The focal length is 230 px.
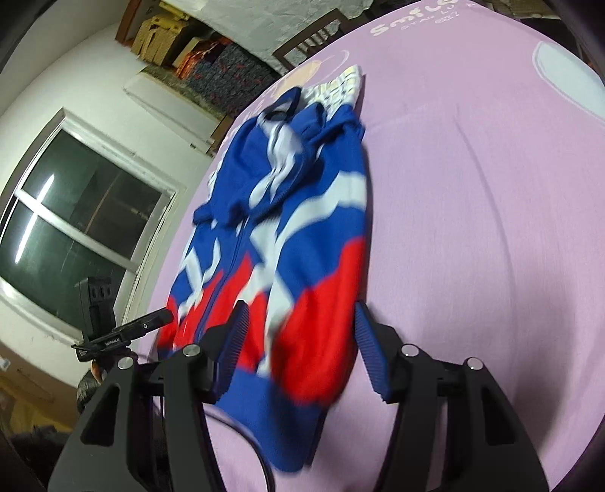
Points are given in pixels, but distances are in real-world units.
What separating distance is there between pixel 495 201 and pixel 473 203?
1.3 cm

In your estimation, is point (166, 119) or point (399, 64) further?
point (166, 119)

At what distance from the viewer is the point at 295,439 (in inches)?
3.70

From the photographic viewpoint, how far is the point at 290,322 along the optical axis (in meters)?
0.126

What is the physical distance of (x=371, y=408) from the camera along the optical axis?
0.089 metres

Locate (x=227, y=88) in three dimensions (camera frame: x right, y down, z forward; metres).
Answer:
(-0.494, -1.094, 1.262)

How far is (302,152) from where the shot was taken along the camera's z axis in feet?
0.652

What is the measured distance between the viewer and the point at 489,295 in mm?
75

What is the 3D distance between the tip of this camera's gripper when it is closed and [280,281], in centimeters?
2.9

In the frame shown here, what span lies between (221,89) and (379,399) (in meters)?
1.766

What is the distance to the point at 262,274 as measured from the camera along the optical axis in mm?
185

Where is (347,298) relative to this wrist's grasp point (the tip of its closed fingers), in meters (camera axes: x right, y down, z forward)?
(0.024, -0.011, -0.011)

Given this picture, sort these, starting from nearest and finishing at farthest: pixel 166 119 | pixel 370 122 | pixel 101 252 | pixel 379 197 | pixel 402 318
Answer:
pixel 402 318
pixel 379 197
pixel 370 122
pixel 101 252
pixel 166 119

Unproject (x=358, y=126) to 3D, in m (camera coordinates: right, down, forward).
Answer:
(0.056, -0.115, 0.195)

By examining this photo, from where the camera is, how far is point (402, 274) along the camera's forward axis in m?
0.113

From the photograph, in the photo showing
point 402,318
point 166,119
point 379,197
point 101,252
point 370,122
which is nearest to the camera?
point 402,318

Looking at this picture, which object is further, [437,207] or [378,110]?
[378,110]

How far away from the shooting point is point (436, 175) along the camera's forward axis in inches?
4.74

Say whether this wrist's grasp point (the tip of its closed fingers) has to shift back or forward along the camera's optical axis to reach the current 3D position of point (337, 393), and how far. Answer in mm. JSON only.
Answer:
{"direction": "back", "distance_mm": 25}

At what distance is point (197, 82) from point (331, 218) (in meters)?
1.738

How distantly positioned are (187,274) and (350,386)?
303 mm

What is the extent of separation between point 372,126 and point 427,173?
0.092 m

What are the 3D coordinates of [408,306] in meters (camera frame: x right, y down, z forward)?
(0.054, 0.029, 0.103)

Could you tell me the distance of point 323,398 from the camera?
101 millimetres

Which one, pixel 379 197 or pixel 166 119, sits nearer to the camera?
pixel 379 197

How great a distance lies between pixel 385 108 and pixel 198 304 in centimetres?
27.7

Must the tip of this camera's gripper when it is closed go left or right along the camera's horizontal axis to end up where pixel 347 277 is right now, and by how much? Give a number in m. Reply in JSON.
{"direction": "right", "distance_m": 0.025}
